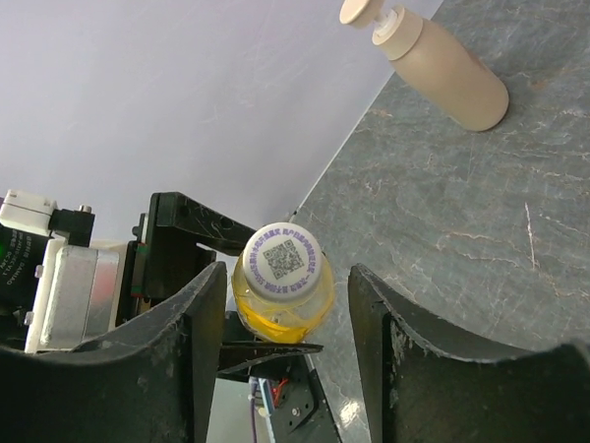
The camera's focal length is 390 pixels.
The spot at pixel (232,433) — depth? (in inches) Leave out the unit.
25.4
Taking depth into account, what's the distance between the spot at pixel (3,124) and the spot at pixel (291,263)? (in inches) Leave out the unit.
26.2
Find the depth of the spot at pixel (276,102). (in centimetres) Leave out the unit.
68.7
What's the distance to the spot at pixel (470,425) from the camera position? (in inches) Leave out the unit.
2.2
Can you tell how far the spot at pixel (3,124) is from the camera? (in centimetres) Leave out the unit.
59.5
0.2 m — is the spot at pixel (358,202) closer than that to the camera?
no
